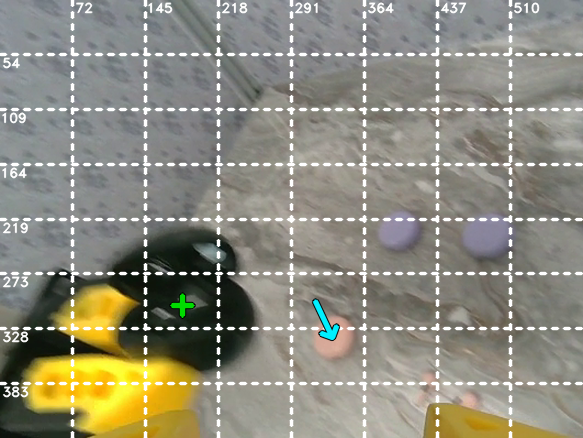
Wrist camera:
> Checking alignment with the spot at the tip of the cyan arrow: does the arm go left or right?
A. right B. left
A
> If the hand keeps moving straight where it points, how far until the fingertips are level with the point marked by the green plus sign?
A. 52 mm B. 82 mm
A
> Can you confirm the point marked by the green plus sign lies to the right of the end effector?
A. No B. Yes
A
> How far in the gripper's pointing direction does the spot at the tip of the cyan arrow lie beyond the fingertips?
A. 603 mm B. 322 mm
B
